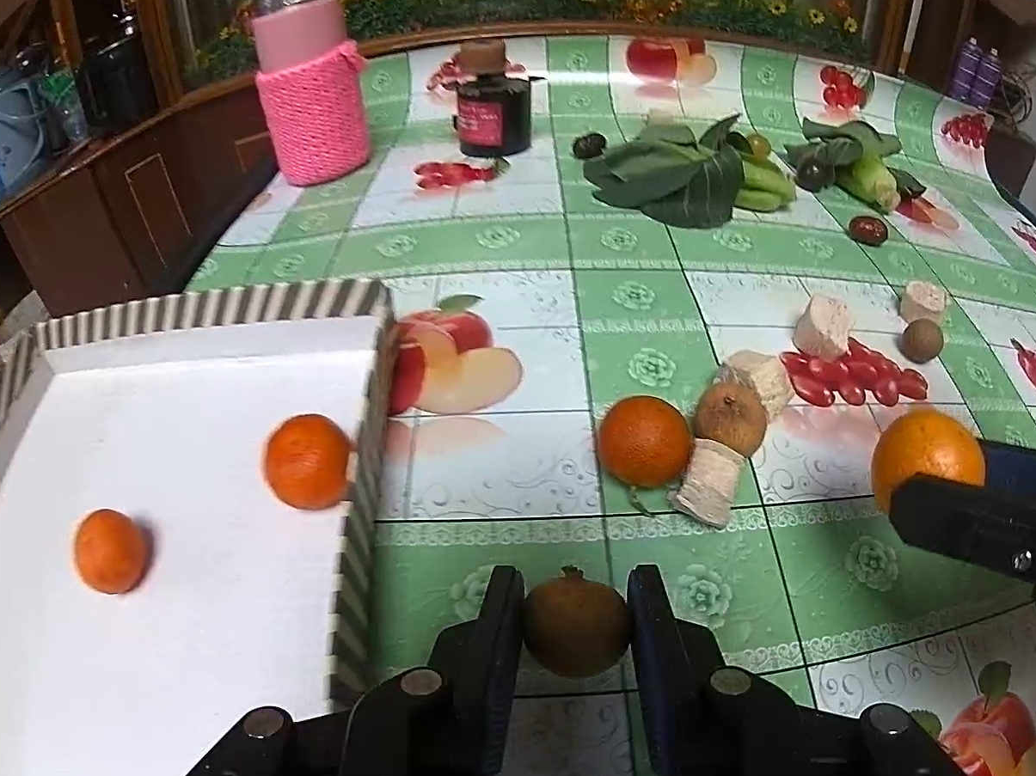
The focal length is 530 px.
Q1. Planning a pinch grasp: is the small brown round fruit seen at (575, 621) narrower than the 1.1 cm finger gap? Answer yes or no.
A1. No

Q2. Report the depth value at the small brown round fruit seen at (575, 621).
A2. 105 mm

